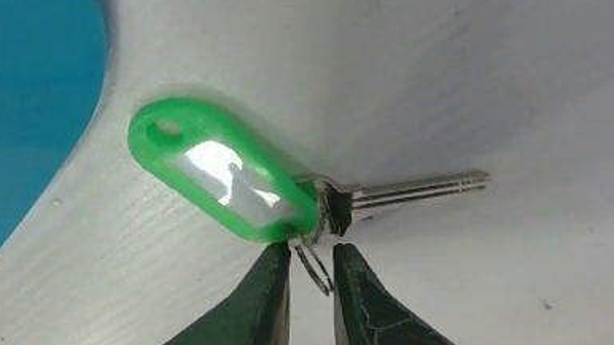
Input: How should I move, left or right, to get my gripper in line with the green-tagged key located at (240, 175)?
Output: left
